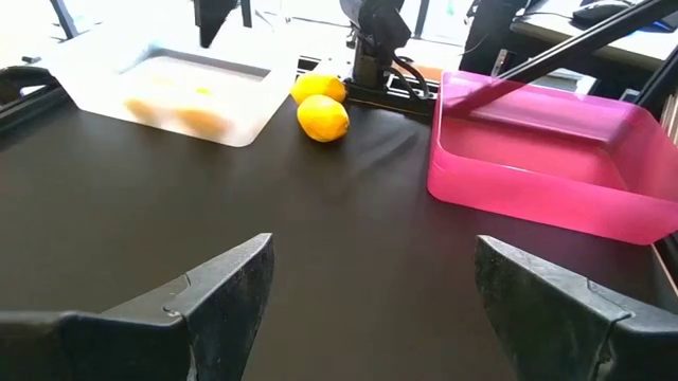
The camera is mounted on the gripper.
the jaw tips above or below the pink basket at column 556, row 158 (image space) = below
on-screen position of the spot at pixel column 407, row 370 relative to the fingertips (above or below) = below
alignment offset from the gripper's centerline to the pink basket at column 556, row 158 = right: 26.7cm, down: 5.1cm
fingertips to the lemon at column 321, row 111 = left: 3.5cm, up: 1.0cm, forward: 30.5cm
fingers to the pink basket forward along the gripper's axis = 33.6cm
